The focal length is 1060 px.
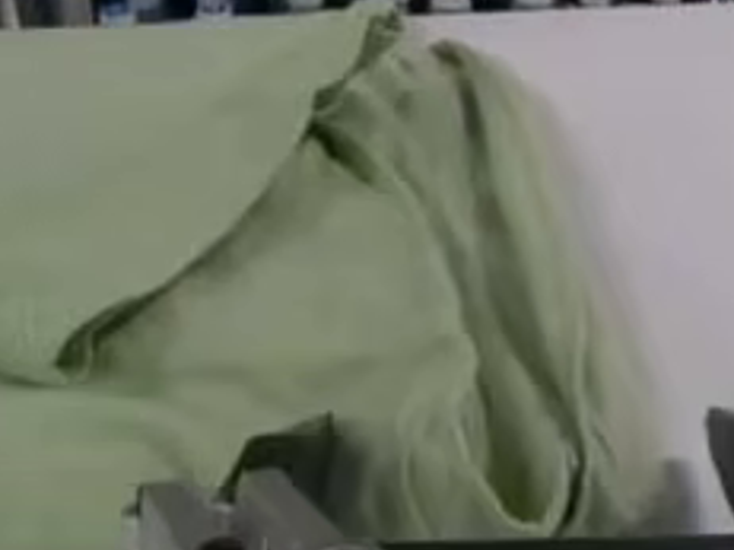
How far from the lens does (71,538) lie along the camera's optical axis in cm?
21.3

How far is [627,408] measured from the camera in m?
0.233

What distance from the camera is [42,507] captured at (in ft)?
0.718

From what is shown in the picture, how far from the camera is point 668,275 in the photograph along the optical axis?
278 millimetres

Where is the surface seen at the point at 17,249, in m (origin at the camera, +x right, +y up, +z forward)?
(-0.087, 0.007, 0.281)

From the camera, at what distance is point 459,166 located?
0.306m

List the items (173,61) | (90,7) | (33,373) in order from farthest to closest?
(90,7) > (173,61) > (33,373)

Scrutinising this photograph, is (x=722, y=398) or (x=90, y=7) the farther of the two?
(x=90, y=7)

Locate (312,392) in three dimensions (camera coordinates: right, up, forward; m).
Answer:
(-0.012, -0.027, 0.248)

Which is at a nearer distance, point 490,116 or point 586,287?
point 586,287

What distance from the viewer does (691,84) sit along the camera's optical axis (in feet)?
1.209

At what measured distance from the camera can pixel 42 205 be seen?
0.301 metres

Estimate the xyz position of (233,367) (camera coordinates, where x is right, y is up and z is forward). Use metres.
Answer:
(-0.030, -0.021, 0.249)

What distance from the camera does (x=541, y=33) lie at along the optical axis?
1.326 ft

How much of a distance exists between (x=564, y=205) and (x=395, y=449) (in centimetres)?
8.4

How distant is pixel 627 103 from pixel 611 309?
11.9 cm

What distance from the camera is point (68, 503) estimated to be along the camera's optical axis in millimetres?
222

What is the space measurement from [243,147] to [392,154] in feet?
0.140

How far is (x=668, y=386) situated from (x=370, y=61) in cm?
15.6

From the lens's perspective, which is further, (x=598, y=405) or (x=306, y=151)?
(x=306, y=151)

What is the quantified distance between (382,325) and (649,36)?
210mm

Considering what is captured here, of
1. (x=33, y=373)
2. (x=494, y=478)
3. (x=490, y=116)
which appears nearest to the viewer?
(x=494, y=478)

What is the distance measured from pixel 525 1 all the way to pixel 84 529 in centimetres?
84.5
